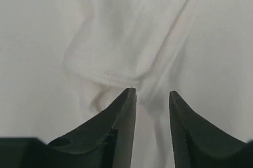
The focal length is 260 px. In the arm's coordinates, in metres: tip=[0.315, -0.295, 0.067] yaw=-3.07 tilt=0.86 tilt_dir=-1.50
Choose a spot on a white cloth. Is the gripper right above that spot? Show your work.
White cloth: pixel (138, 10)
Where the gripper would land: (151, 87)
Error right in the image ≈ -0.010 m
Error up in the image ≈ 0.056 m
Image right, in the arm's axes = (cos(yaw), sin(yaw)) = (cos(-3.07), sin(-3.07)) = (-0.997, -0.072)
Image up, in the arm's axes = (-sin(yaw), cos(yaw)) = (0.072, -0.997)
Move = error right * image right + error up * image up = -0.010 * (-0.997, -0.072) + 0.056 * (0.072, -0.997) = (0.014, -0.055) m
Target = tip + move = (0.315, -0.295) + (0.014, -0.055) = (0.329, -0.350) m
Distance to move = sqrt(0.014^2 + (-0.055)^2) = 0.057 m
Lined up (within 0.02 m)? 0.057 >= 0.02, so no
